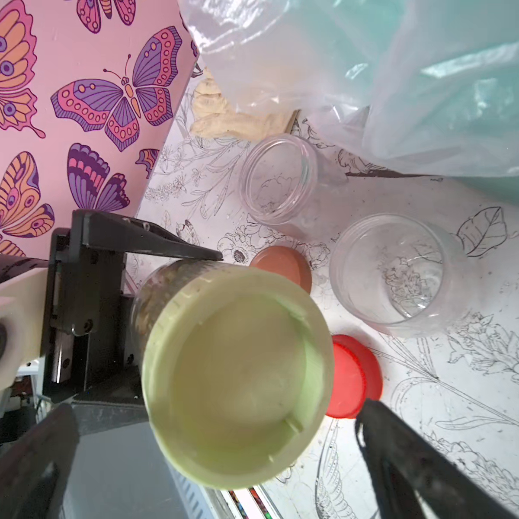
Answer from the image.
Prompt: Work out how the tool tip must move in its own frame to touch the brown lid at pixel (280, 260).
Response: Right by 74 millimeters; down by 75 millimeters; forward by 251 millimeters.

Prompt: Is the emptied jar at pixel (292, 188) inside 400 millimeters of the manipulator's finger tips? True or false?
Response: True.

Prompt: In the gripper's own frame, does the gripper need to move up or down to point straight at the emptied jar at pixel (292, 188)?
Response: Up.

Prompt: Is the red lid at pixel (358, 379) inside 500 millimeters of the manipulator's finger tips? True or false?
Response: True.

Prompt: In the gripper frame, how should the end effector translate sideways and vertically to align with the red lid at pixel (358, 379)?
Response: Right by 123 millimeters; down by 119 millimeters.

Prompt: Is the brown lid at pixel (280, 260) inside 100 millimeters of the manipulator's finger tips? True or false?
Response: False.

